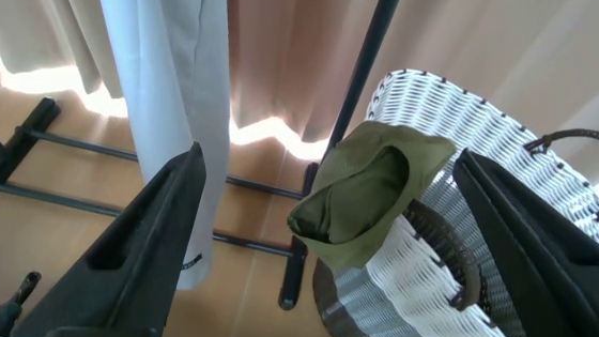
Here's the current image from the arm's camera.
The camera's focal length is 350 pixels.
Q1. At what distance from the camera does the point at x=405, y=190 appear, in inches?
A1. 13.3

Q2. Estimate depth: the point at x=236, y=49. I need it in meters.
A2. 0.804

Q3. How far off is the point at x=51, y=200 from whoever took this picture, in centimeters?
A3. 75.7

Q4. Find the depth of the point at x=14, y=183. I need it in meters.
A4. 0.772

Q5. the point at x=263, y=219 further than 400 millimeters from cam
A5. Yep

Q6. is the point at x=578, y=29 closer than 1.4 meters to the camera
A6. Yep

